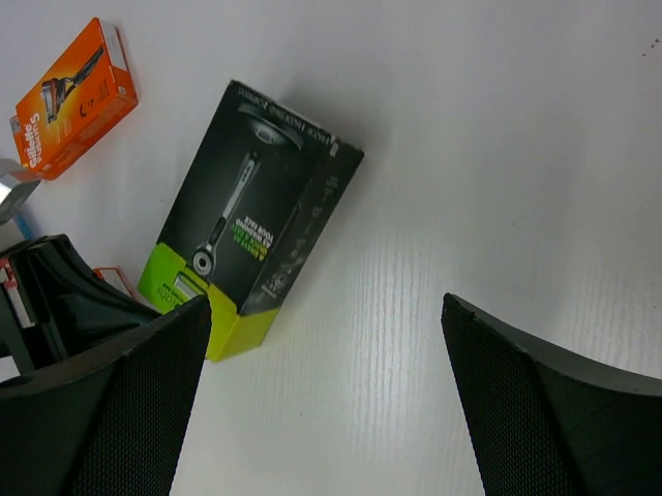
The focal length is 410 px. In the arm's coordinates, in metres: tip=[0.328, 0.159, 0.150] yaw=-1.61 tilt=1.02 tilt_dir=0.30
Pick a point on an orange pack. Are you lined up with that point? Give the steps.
Orange pack: at (84, 95)
Going straight down, the gripper lands at: (425, 291)
Error right in the image ≈ -0.352 m
Error up in the image ≈ 0.206 m
Image right, in the arm's axes = (cos(yaw), sin(yaw)) = (cos(-1.61), sin(-1.61)) = (-0.039, -0.999)
Image up, in the arm's axes = (-sin(yaw), cos(yaw)) = (0.999, -0.039)
Move = error right · image right + error up · image up = -0.352 · (-0.039, -0.999) + 0.206 · (0.999, -0.039) = (0.220, 0.344) m
New position = tip + move = (0.328, 0.159) + (0.220, 0.344) = (0.548, 0.503) m
Length of the move = √(0.220² + 0.344²) = 0.408 m
Lined up (within 0.02 m)? 0.408 ≥ 0.02, so no
